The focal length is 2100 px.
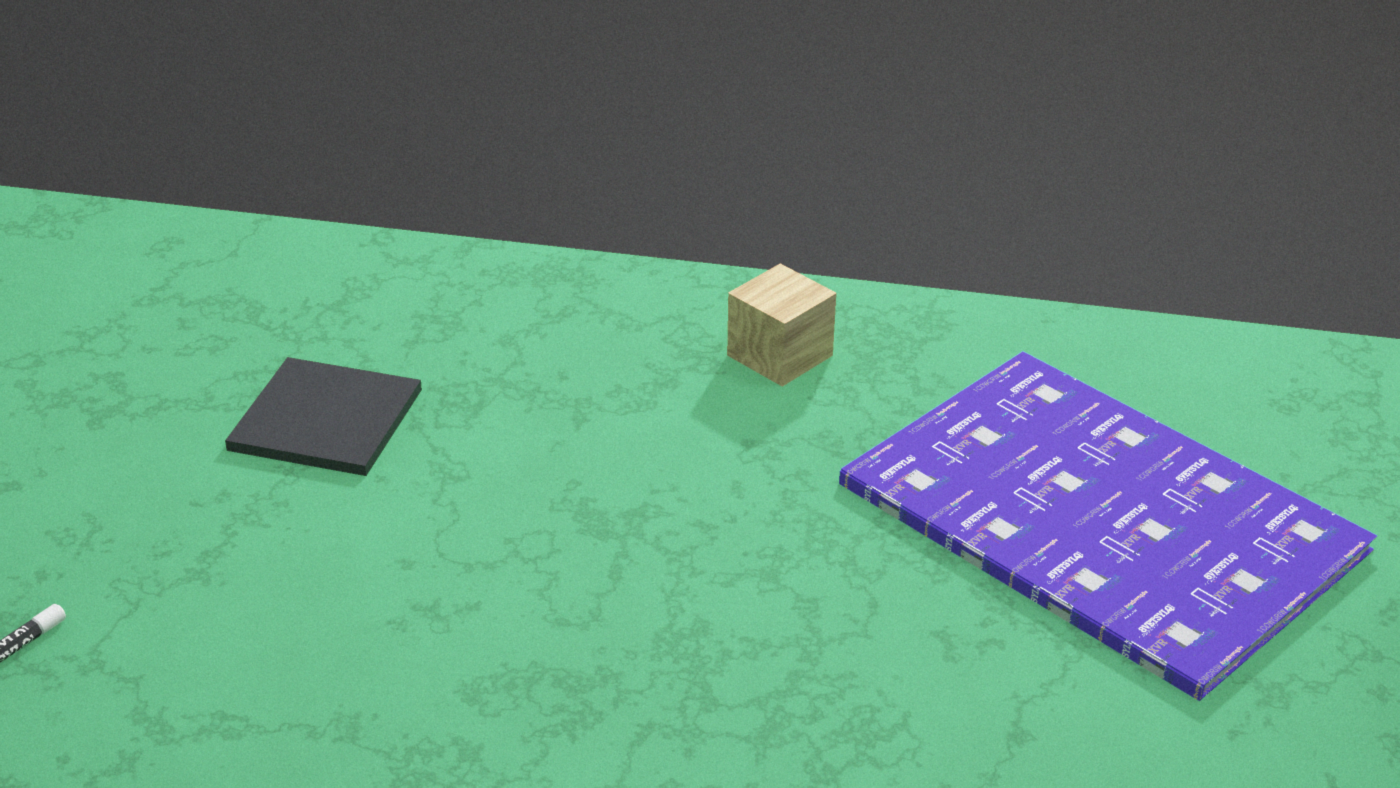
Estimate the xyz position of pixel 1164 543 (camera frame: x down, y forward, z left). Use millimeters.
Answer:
(71, 992, -219)

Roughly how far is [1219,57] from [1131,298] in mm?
626

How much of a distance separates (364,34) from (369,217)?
0.480 m

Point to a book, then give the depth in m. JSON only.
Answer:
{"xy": [1111, 520], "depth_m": 1.006}

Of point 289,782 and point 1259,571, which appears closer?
point 289,782

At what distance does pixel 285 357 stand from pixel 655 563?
0.855 ft

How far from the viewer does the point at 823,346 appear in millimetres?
1119

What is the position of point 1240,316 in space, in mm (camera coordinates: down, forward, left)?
(-86, 2325, -598)

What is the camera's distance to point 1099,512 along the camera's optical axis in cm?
101.0

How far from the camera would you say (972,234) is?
8.067 ft

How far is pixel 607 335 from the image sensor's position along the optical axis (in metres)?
1.143

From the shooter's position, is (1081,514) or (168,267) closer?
(1081,514)

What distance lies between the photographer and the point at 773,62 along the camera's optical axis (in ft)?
9.202

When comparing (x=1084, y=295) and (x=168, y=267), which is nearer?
(x=168, y=267)

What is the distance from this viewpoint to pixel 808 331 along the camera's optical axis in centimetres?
110.2

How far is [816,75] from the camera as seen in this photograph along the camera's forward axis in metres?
2.776

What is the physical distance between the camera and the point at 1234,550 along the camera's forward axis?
988 mm

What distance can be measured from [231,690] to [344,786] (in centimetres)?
8.0
